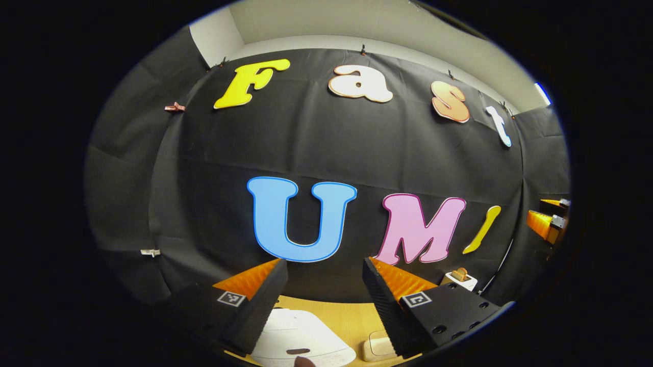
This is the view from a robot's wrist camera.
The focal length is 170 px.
<question>Depth estimate for point (194,191), please. (in centimetres) Roughly is fine. Leave out the unit.</question>
<answer>48</answer>
<question>Estimate how far from the lens point (237,203) is. (in centimetres) Roughly is fine. Leave out the unit.</question>
<answer>48</answer>
<question>what depth is point (415,158) at
(in centimetres) Roughly is fine. Leave out the unit.</question>
<answer>47</answer>
